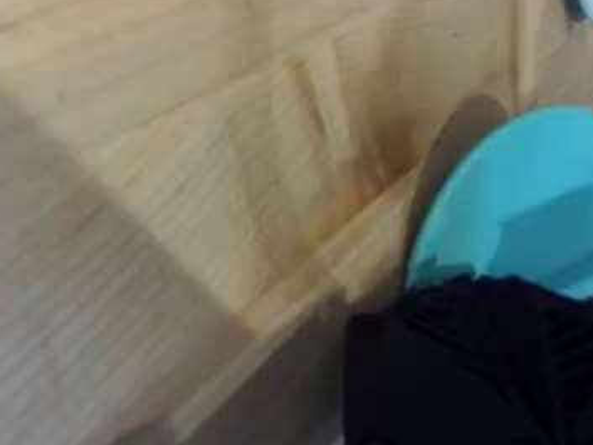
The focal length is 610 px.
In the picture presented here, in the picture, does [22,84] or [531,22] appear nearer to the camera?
[22,84]

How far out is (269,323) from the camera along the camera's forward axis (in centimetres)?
14.0

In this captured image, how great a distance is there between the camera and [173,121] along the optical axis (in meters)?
0.110

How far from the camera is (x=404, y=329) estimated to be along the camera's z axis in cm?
15.5

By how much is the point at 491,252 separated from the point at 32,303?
14.5cm

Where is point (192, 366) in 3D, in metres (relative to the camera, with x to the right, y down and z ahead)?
(-0.021, 0.029, 0.123)

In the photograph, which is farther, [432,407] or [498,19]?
[498,19]

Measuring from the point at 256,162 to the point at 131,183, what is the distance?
3.1 cm

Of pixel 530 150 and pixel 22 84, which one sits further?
pixel 530 150

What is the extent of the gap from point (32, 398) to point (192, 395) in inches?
1.37

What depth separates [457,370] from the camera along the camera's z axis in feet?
0.464

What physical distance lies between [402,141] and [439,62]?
0.100ft

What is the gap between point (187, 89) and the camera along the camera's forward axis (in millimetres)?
111

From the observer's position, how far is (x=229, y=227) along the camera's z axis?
12.5 cm

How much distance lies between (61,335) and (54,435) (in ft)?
0.056

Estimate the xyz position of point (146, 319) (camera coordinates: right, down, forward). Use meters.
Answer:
(-0.027, 0.018, 0.112)

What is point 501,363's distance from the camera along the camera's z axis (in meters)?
0.150

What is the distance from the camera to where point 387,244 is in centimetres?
17.5

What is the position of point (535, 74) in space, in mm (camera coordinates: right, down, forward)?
(102, -63, 259)

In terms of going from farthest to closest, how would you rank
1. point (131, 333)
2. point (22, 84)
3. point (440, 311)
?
point (440, 311) > point (131, 333) > point (22, 84)

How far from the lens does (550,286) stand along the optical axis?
206 millimetres

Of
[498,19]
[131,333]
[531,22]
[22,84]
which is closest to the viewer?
[22,84]

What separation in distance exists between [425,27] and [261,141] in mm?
76
